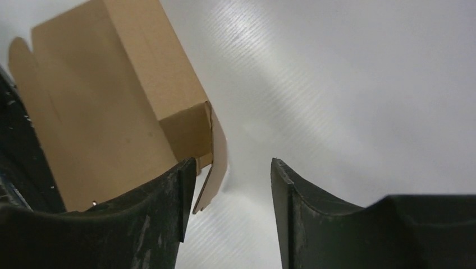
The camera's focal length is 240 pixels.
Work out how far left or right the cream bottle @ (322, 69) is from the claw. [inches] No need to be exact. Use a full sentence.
I can't tell, because I don't see any cream bottle.
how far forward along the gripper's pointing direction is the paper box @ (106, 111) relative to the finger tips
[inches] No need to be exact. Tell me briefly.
5 inches ahead.
